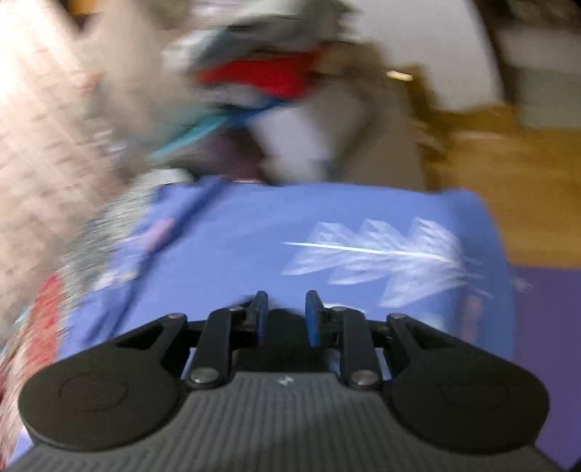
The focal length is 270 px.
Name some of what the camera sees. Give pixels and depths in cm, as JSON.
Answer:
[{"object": "blue sheet", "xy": [254, 236], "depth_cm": 33.1}]

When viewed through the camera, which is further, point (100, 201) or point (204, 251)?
point (100, 201)

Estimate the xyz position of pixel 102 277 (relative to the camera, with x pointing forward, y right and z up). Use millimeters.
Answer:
(493, -404, -92)

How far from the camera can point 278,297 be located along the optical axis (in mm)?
245

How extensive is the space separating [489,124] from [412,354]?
1.536 metres

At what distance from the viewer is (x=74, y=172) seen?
961 millimetres

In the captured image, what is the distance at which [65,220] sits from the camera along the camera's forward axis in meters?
0.963

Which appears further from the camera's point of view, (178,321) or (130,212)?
(130,212)

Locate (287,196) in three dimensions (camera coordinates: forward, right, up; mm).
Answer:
(349, 1, 51)

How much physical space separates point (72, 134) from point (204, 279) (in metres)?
1.191

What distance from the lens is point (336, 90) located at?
413 millimetres

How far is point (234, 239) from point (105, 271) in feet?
1.234

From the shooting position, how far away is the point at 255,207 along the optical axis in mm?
378

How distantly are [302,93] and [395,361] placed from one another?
1.311ft

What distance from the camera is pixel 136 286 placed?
46.3 centimetres

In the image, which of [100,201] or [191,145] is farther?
[100,201]

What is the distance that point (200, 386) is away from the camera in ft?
0.175

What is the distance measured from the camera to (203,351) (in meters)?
0.066
